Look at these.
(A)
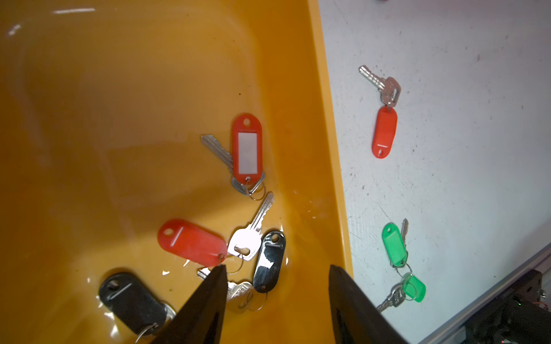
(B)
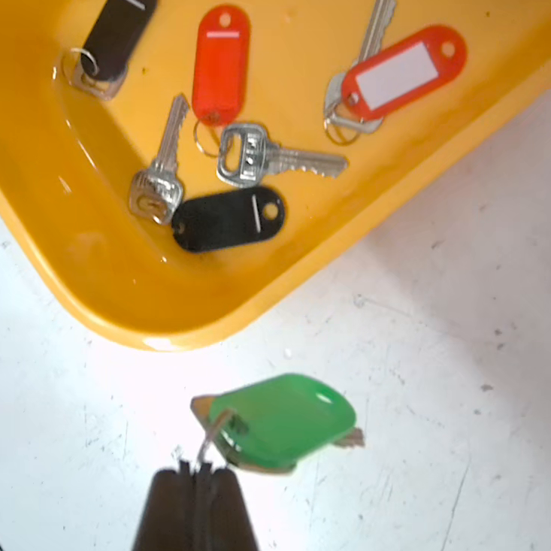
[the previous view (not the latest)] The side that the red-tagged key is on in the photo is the left.
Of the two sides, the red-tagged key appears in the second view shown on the right.
